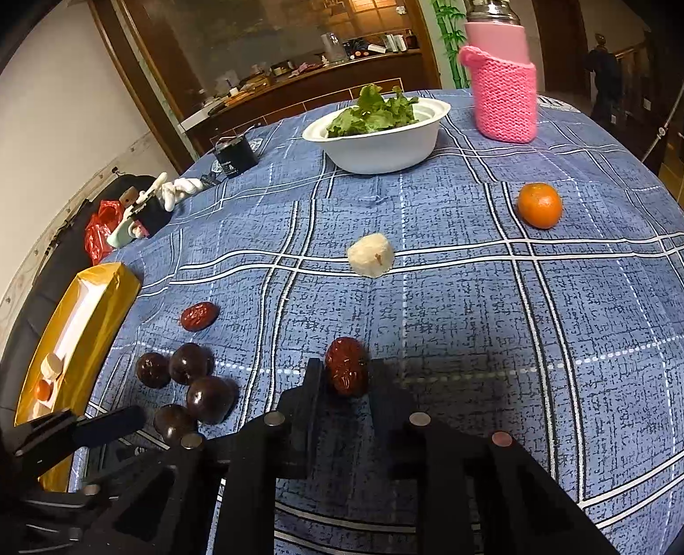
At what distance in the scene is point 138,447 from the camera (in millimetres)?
126

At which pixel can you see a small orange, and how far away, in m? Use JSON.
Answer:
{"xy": [540, 205], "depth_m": 0.139}

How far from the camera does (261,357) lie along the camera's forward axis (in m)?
0.150

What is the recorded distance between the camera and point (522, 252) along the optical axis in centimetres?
14.4

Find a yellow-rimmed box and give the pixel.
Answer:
(80,327)

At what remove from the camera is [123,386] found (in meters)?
0.163

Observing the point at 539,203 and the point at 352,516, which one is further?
the point at 539,203

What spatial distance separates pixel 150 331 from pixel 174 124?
1.698 metres

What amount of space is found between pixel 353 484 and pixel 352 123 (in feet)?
0.923

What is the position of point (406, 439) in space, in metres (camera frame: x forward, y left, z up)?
(0.069, -0.019, -0.048)

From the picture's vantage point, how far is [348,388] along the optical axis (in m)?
0.111

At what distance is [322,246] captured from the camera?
20.0 centimetres

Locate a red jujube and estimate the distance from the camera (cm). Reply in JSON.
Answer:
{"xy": [346, 367], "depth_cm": 11.5}

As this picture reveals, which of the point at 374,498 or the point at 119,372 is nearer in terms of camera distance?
the point at 374,498

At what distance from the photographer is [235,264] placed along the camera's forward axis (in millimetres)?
210

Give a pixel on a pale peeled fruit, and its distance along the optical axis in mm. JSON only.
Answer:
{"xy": [371, 255], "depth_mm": 161}

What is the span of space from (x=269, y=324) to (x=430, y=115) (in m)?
0.251

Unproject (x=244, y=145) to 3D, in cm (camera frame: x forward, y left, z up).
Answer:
(37.4, 15.2, 21.0)

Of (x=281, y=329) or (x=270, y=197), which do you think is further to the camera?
(x=270, y=197)

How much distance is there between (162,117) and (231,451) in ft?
6.112

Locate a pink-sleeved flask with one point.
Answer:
(506, 79)

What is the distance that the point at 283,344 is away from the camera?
0.495 feet
